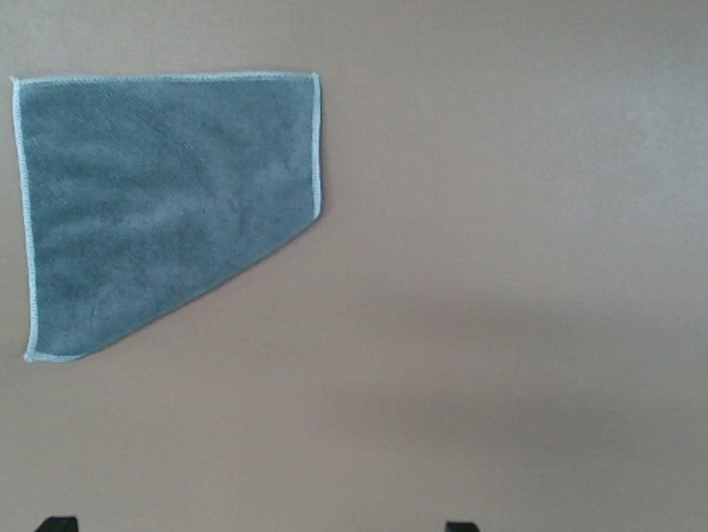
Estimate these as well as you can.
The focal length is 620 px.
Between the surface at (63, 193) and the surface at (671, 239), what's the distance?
About 19.7 inches.
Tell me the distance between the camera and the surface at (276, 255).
About 20.1 inches.
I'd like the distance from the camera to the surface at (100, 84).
About 18.8 inches.
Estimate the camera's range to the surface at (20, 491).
About 20.7 inches.
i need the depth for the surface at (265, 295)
About 20.3 inches.
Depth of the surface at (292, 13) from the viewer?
About 19.0 inches.
